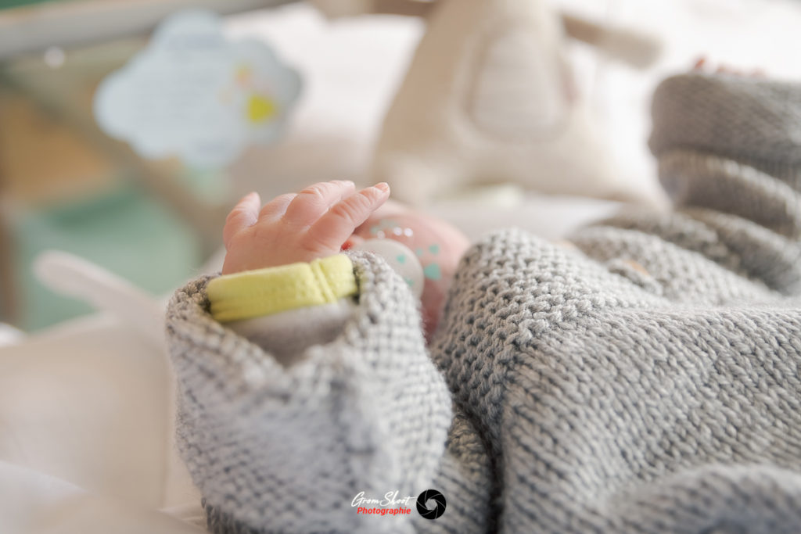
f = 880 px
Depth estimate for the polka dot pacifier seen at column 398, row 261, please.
Roughly 31.4 centimeters from the viewpoint.
